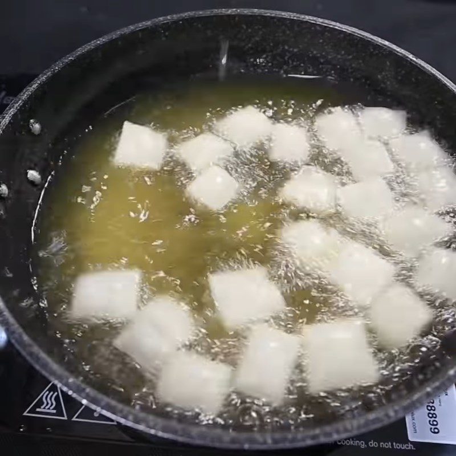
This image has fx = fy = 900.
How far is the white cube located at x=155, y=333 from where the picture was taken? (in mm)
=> 463 mm
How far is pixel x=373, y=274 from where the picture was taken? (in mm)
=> 487 mm
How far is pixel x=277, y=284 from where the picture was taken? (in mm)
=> 487 mm
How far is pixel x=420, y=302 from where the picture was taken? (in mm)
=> 478 mm
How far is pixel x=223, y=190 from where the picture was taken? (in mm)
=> 524 mm
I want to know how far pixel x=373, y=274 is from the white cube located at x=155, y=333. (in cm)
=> 12.2 cm
